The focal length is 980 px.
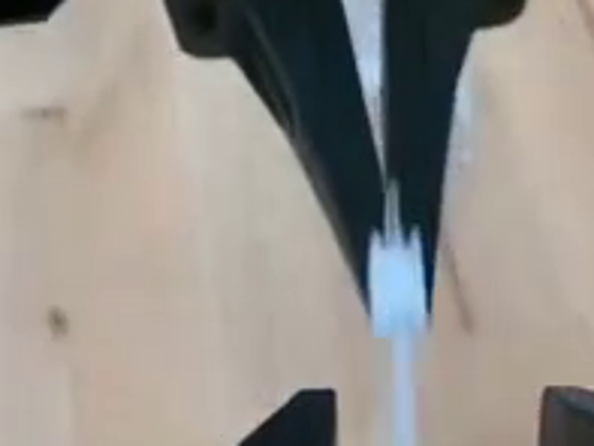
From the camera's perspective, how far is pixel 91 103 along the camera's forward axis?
0.393m

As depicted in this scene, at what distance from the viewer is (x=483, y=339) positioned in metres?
0.327

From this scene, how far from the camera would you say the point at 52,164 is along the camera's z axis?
1.240ft

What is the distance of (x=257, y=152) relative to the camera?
37.5 cm

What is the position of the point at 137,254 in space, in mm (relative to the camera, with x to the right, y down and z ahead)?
(-57, 12, 353)

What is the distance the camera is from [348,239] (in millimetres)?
156

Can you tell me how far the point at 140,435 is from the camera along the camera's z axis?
1.034ft

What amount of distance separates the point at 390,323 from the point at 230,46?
2.69 inches

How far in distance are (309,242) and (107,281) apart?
0.073 metres

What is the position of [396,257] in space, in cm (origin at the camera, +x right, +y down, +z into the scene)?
(1.6, 0.6, 15.3)

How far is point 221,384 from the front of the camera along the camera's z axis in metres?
0.323

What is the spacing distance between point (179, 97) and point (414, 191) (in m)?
0.250

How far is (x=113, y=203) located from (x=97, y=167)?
0.019 meters

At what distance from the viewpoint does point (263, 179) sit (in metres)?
0.368

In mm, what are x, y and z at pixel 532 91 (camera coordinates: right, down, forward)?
(93, -52, 385)

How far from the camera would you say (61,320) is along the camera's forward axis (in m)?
0.340
